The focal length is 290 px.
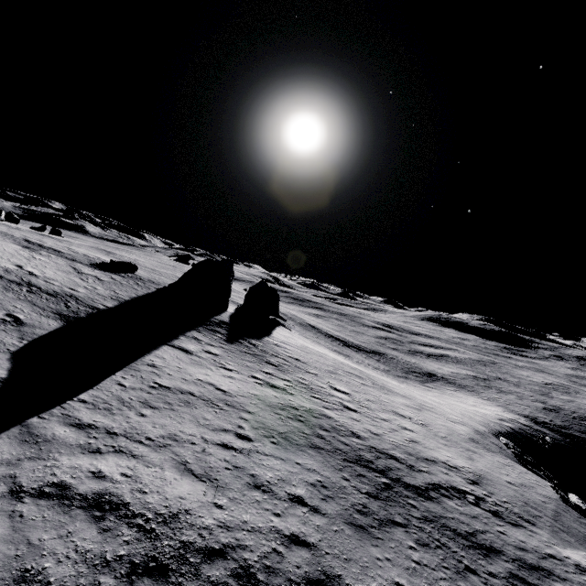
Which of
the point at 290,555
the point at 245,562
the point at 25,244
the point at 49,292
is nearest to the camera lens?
the point at 245,562

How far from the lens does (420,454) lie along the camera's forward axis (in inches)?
612

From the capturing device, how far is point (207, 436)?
1141cm

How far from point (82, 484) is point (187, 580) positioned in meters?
3.79

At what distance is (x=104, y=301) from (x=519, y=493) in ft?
96.3

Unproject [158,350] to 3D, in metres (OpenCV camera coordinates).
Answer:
(-8.35, 3.56, 18.23)

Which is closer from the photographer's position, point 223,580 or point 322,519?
point 223,580

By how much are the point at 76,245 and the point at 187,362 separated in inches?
1688

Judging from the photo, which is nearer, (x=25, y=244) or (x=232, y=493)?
(x=232, y=493)

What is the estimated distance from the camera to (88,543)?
643 cm

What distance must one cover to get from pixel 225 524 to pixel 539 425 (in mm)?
68168

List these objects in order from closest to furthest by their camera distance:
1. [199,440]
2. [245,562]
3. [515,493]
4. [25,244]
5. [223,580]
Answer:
[223,580]
[245,562]
[199,440]
[515,493]
[25,244]

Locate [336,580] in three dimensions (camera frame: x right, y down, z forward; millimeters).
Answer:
(1099, 7275, 7402)

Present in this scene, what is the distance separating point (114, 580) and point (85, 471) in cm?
336

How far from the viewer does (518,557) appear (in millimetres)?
10328

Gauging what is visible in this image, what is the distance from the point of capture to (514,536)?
37.3 feet

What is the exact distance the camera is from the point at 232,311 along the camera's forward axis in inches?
1537

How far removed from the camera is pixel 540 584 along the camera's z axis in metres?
9.41

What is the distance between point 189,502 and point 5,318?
47.2 ft

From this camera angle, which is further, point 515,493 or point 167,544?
point 515,493

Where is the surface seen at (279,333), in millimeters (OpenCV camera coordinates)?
(-1747, 5363, 38562)

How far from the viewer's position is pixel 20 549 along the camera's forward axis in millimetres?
5945

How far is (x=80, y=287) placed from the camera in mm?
24203
